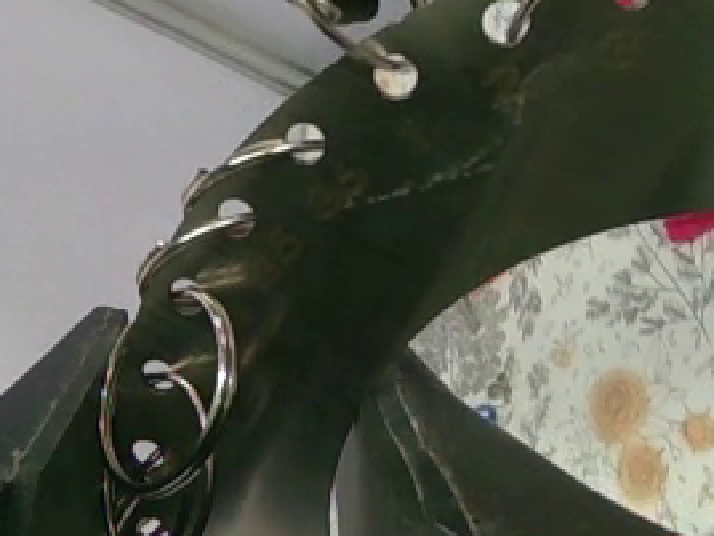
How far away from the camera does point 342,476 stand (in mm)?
118

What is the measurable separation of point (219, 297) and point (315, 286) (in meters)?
0.010

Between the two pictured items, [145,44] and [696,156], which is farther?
[145,44]

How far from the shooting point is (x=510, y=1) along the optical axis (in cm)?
9.7

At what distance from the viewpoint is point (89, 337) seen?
0.126 meters

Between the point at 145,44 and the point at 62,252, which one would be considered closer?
the point at 62,252

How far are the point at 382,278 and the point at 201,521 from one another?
0.109 ft

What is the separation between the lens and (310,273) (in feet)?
0.358

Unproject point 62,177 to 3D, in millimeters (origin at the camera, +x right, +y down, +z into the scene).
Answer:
(-242, -74, 830)

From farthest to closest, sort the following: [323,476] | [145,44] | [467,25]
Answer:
[145,44] → [323,476] → [467,25]

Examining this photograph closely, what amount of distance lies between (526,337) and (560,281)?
4.1 centimetres

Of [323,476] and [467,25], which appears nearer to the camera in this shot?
[467,25]

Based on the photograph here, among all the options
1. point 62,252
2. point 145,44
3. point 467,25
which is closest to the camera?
point 467,25

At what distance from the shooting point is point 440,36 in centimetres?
9.9

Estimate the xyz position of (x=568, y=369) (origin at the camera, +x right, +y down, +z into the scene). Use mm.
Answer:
(120, 58, 616)

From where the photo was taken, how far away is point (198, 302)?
110 millimetres

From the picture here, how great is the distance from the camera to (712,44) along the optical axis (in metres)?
0.096

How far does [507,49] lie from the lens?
9.8 cm

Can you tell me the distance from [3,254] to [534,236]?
728mm

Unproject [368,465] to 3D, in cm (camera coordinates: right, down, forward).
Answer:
(0.1, 2.0, 10.9)

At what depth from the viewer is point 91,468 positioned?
0.361 feet

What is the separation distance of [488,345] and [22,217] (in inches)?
14.80

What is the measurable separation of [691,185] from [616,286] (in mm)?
516
